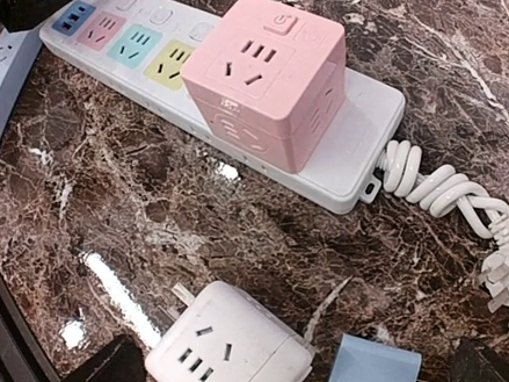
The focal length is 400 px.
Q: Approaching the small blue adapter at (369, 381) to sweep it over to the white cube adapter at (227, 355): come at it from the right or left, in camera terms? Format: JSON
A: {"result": "right"}
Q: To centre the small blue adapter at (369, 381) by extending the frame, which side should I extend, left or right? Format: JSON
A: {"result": "right"}
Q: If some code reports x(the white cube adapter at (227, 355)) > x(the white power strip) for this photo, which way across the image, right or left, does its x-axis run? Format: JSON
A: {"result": "left"}
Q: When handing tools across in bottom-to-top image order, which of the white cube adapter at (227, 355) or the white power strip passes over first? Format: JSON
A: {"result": "the white cube adapter"}
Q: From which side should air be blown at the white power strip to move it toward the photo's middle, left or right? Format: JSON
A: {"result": "right"}
